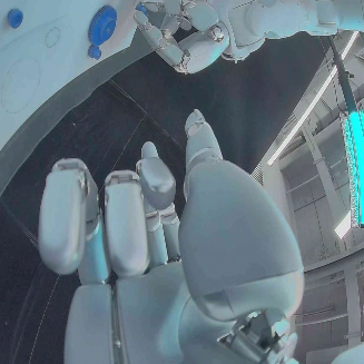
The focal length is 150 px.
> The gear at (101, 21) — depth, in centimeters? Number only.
17.3
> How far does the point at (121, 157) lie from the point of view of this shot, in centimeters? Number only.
88.5
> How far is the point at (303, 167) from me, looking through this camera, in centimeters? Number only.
219.1
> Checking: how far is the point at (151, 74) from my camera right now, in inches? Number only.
35.6
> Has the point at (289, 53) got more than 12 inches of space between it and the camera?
Yes.
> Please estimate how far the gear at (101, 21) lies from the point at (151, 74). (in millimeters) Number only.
825
